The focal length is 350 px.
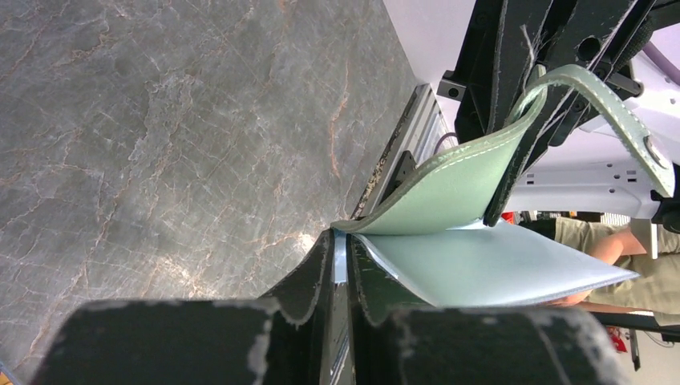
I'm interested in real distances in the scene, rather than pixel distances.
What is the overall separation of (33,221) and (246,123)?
7.65 inches

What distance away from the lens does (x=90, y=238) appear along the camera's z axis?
0.246m

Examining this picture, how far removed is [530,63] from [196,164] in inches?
10.77

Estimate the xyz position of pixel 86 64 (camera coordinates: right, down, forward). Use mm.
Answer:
(-190, -95, 251)

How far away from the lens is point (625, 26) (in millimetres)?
163

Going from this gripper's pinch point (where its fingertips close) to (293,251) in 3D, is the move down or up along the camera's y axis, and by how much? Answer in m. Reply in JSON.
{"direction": "down", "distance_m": 0.048}

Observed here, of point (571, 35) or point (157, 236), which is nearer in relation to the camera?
point (571, 35)

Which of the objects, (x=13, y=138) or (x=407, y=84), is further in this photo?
(x=407, y=84)

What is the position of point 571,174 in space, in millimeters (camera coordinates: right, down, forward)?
(282, -25, 431)

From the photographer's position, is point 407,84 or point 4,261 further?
point 407,84

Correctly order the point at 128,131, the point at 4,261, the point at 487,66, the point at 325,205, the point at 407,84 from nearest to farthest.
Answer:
1. the point at 487,66
2. the point at 4,261
3. the point at 128,131
4. the point at 325,205
5. the point at 407,84

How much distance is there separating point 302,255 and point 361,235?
29.4 cm

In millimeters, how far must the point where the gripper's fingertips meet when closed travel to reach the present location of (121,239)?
203

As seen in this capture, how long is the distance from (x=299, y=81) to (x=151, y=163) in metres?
0.212

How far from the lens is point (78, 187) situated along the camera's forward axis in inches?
9.55

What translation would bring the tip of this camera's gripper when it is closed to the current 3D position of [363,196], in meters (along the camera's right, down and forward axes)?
(0.029, -0.015, 0.380)

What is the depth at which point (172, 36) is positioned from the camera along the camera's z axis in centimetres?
30.4

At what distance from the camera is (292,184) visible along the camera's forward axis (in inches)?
16.11

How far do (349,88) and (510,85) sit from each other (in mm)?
386

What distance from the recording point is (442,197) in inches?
4.98

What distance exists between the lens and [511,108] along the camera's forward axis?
15.0cm

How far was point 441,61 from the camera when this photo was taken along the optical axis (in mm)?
698

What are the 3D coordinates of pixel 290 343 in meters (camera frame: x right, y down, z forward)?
(-0.007, 0.020, 0.045)

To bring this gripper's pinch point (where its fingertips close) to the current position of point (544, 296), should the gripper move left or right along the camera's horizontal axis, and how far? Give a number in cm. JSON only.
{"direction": "right", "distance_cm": 6.5}

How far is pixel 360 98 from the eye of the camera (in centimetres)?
53.6

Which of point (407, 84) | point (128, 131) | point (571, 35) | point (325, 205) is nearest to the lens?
point (571, 35)

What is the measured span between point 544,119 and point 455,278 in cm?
8.2
